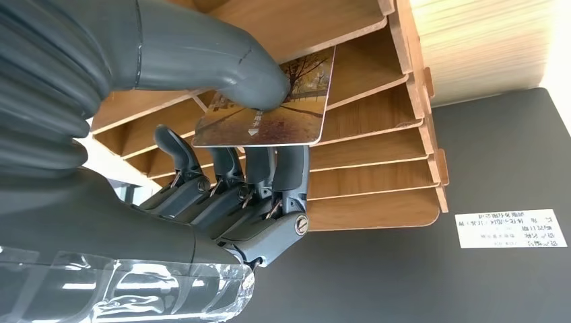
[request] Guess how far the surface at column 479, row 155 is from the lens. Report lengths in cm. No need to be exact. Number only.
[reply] 27
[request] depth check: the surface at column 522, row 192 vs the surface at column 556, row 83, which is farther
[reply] surface at column 556, row 83
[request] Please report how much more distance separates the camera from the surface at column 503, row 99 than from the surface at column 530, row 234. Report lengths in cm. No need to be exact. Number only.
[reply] 7
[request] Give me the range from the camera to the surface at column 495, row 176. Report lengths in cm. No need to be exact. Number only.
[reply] 25
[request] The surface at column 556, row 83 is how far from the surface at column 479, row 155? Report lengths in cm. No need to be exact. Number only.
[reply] 11
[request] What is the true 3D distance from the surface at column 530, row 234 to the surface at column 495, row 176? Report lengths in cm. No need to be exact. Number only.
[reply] 5
